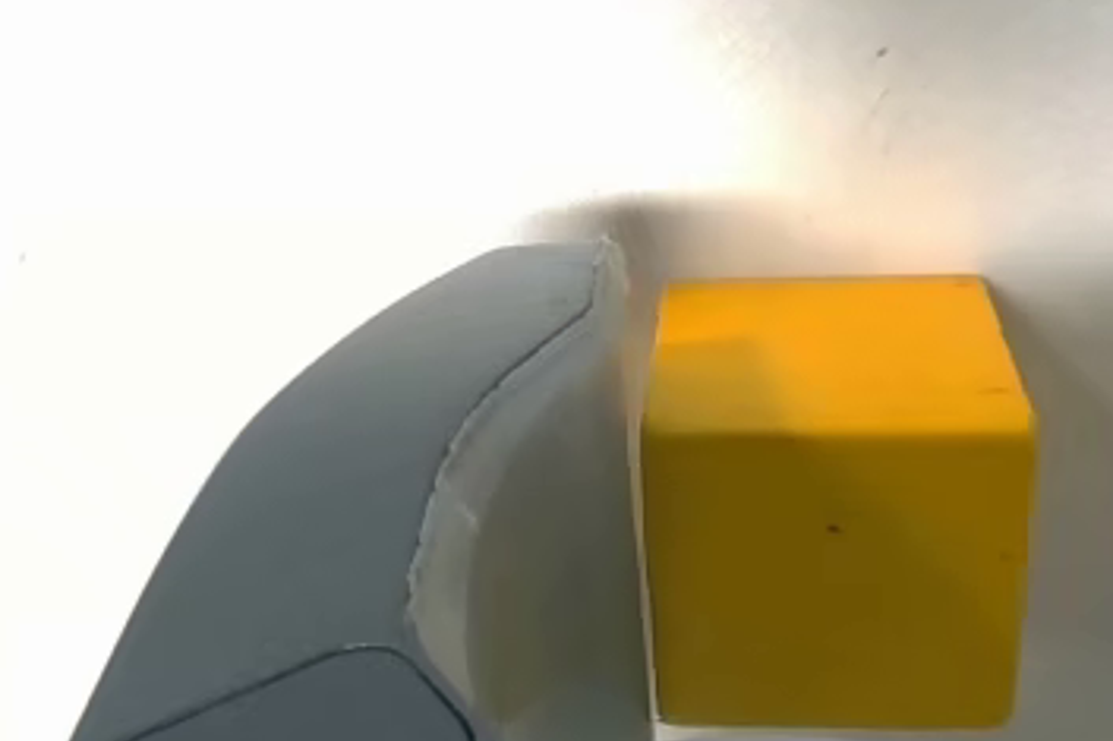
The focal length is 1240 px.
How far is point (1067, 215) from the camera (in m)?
0.153
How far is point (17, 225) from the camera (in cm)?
17.1
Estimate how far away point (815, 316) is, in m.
0.145
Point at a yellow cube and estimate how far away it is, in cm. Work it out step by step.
Pixel: (837, 509)
Edge pixels: (644, 502), (1032, 502)
Span in pixels = 1032 - 644 = 388 px
Physical span ≈ 3.8 cm
Distance from the camera = focal length · physical span / span in pixels = 1240 · 3.8 / 388 = 12.1 cm
